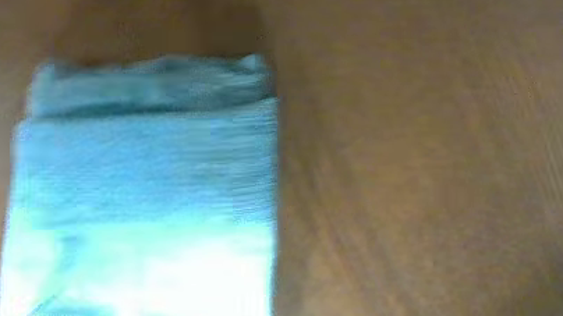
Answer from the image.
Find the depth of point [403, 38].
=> 13.1in
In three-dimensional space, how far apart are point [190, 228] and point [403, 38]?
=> 8.0in
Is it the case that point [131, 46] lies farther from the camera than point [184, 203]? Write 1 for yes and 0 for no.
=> 1
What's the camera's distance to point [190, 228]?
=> 10.2in
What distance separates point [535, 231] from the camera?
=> 14.6in
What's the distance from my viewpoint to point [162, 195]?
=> 9.9in
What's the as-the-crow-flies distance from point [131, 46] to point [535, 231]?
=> 13.5in
